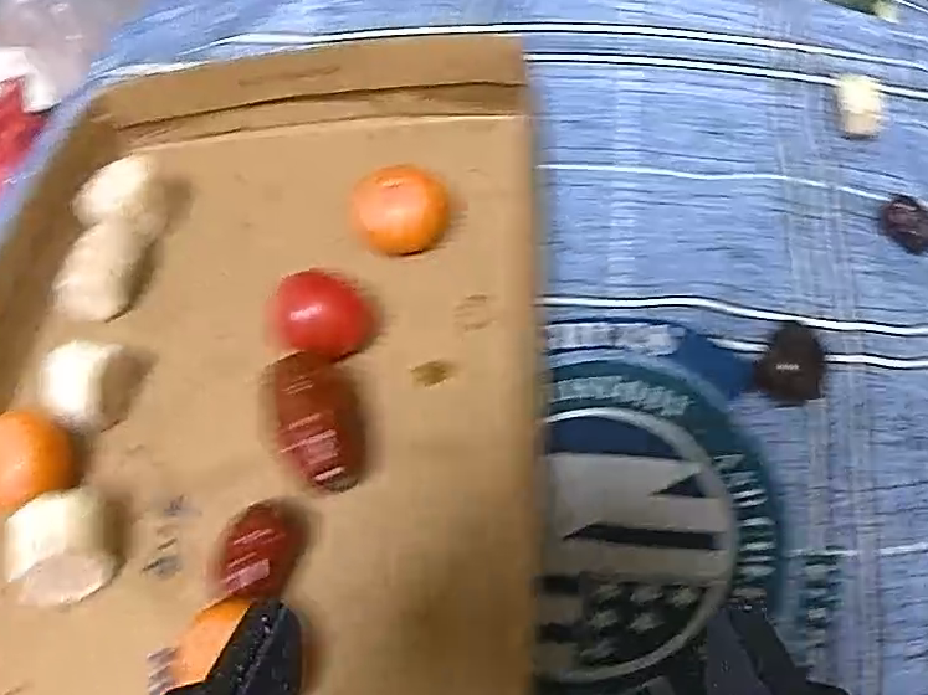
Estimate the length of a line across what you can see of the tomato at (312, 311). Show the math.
Actual size ≈ 3.6 cm
Edge pixels: (272, 300), (378, 329)
Apparent size = sqrt((378 - 272)^2 + (329 - 300)^2) = 110 px
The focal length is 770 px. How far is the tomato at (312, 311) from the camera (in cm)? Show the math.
Distance = focal length * actual size / apparent size = 770 * 3.6 / 110 = 25.2 cm
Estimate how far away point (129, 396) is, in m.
0.247
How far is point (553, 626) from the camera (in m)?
0.208
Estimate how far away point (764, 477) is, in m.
0.225
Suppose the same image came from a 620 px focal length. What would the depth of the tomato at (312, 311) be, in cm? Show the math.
Distance = focal length * actual size / apparent size = 620 * 3.6 / 110 = 20.3 cm
